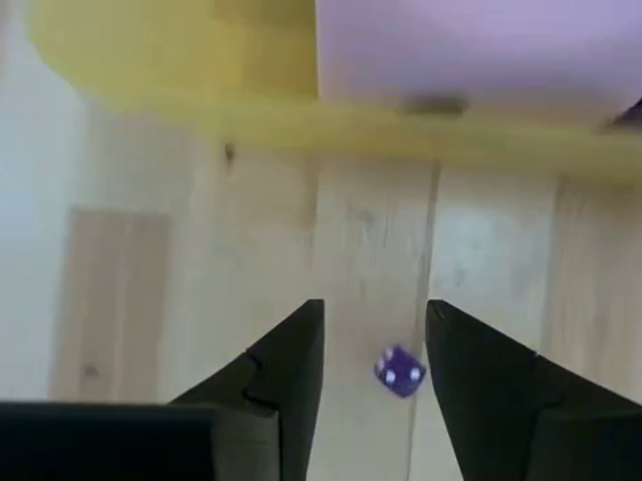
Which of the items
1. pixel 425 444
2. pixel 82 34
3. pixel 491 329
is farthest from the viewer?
pixel 425 444

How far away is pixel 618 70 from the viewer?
8.9 cm

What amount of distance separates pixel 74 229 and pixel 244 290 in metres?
0.066

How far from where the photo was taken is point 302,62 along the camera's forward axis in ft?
0.530

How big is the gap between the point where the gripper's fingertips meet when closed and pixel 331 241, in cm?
5.5

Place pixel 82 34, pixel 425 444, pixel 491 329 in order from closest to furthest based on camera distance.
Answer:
pixel 491 329
pixel 82 34
pixel 425 444

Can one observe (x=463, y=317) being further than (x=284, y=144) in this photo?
No

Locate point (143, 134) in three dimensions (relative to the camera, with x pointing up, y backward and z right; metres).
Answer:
(0.039, -0.162, -0.065)

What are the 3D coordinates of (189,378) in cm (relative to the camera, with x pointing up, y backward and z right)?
(-5.0, -15.9, -4.8)

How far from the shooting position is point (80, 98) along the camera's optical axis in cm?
16.3

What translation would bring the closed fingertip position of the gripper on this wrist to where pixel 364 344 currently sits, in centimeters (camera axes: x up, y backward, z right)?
(-1.9, -4.9, 0.2)

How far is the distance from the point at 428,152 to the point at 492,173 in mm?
28

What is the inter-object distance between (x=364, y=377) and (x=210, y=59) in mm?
130

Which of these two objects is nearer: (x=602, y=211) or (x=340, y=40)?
(x=340, y=40)

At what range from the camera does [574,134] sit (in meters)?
0.100

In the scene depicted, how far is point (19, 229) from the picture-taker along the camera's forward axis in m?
0.162

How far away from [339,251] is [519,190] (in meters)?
0.071

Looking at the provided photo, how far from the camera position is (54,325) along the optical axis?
161mm

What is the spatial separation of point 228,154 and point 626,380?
169mm

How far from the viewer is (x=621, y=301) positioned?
157 millimetres

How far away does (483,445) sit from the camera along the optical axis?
2.82 inches

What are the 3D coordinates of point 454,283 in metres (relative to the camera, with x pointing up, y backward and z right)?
(-0.016, -0.158, 0.049)

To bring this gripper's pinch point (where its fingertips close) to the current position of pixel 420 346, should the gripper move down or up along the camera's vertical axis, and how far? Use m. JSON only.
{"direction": "down", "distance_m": 0.020}

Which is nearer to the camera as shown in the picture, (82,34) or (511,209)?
(82,34)

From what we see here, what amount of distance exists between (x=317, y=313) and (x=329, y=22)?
0.061m

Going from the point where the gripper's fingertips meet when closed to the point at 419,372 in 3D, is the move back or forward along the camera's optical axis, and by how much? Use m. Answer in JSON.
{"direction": "forward", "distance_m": 0.036}

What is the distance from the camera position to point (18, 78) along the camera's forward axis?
164 mm
